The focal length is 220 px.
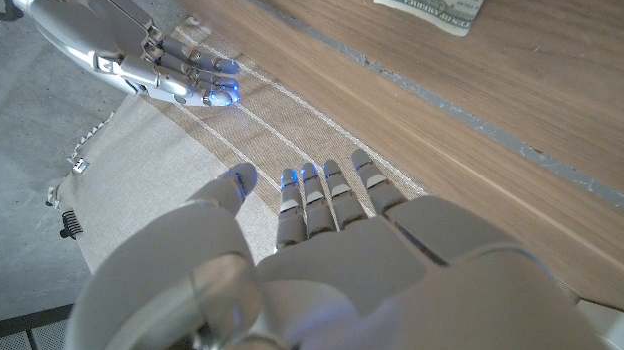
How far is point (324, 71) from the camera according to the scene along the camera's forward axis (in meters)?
0.401

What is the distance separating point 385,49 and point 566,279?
450 mm

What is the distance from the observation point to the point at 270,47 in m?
0.504

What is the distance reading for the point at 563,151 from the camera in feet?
0.649

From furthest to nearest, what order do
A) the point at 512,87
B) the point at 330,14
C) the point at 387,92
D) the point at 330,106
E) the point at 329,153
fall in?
1. the point at 329,153
2. the point at 330,106
3. the point at 387,92
4. the point at 330,14
5. the point at 512,87

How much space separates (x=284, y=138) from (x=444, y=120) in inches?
16.55

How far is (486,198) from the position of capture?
0.349 meters

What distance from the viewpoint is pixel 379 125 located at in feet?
1.364

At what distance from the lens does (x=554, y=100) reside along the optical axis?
0.171 meters

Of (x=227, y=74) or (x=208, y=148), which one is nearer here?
(x=227, y=74)

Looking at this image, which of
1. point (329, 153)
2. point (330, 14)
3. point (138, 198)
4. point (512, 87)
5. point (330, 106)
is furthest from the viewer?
point (138, 198)

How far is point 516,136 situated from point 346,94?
9.97 inches

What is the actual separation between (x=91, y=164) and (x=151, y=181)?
0.326 m

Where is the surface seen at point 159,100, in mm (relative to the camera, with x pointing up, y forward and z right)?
(244, 788, -545)

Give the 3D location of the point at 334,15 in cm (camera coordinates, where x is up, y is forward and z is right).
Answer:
(17.4, 26.8, 2.7)

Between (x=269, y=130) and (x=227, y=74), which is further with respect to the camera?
(x=269, y=130)

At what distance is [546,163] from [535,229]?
15.8 centimetres

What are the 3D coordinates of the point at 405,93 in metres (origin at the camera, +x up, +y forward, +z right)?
(0.095, 0.288, 0.119)

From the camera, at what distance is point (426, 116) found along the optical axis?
294 millimetres

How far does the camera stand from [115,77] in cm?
20.8

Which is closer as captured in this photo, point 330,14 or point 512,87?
point 512,87

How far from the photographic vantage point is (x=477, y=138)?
0.259 meters

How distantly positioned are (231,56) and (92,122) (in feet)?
1.966
